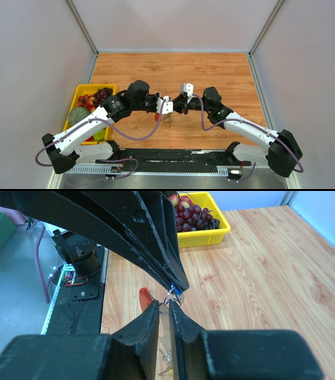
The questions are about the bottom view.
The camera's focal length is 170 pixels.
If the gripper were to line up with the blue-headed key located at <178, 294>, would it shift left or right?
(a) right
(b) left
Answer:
a
